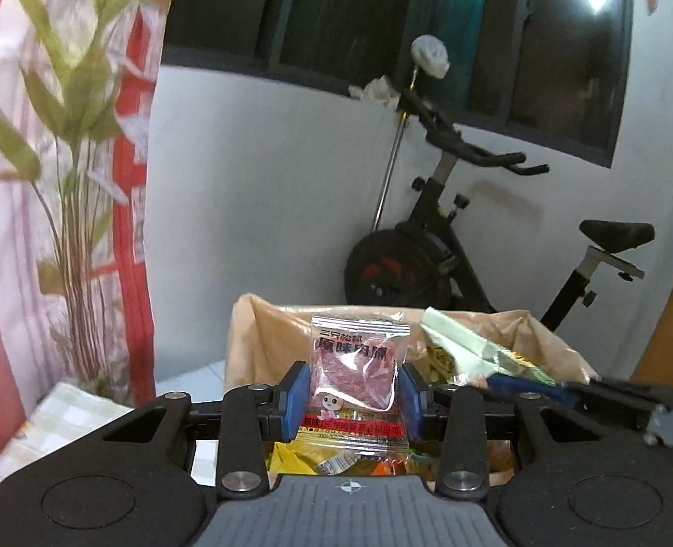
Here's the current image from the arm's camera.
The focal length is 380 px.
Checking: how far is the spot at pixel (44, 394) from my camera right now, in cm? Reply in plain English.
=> Measured from the camera, the spot at pixel (44, 394) is 41 centimetres away.
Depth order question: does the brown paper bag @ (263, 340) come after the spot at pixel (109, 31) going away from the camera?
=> no
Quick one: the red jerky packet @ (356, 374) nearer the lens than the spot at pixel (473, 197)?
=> yes
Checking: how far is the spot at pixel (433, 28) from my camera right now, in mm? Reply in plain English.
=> From where the picture was taken, the spot at pixel (433, 28) is about 1508 millimetres away.
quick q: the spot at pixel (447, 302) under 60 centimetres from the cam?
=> no
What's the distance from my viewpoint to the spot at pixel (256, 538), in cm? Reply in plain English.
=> Measured from the camera, the spot at pixel (256, 538) is 5 centimetres away.
